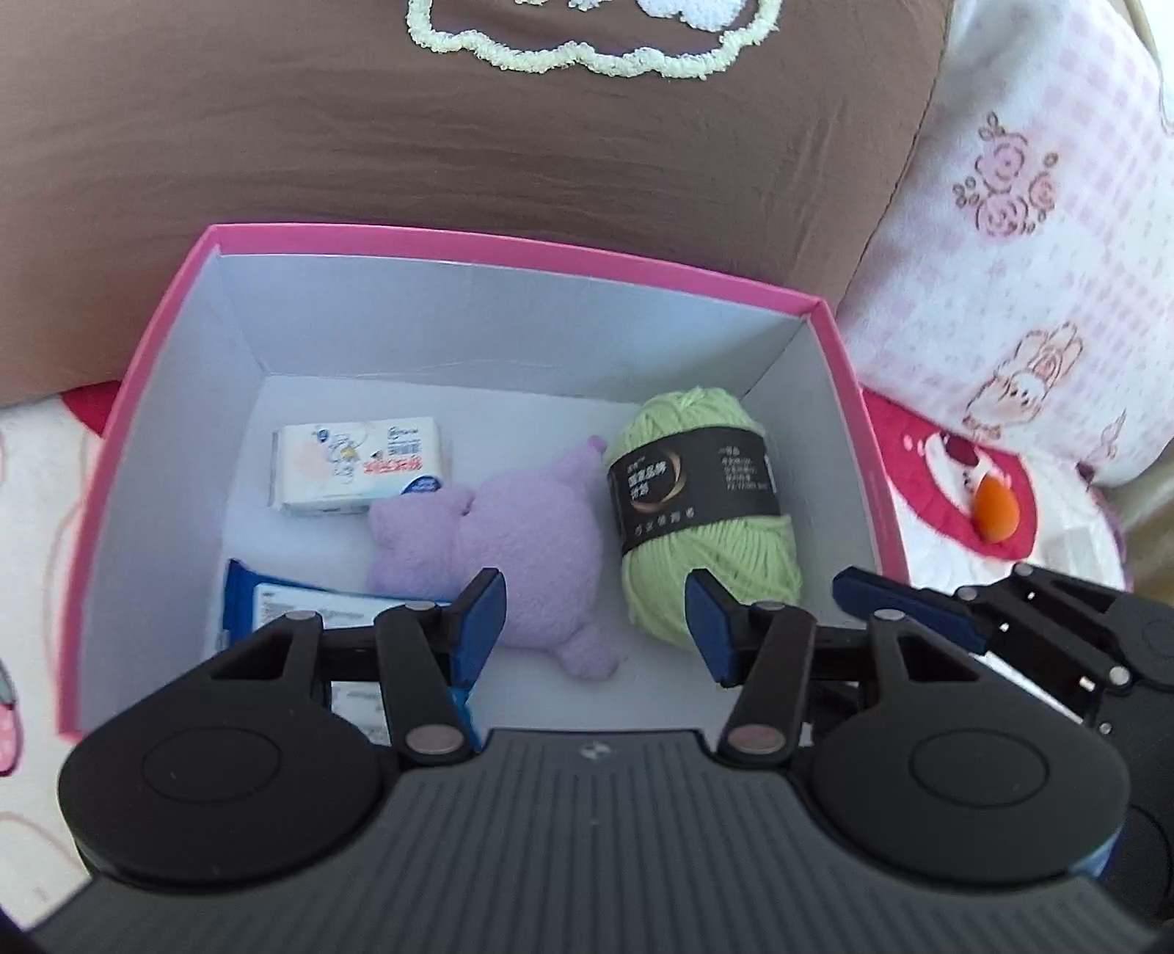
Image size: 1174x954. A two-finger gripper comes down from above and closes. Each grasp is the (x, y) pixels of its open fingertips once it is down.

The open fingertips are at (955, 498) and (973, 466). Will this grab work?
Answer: No

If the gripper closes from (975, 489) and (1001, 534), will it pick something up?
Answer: No

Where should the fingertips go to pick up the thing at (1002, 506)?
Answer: [[968, 478], [1007, 545]]

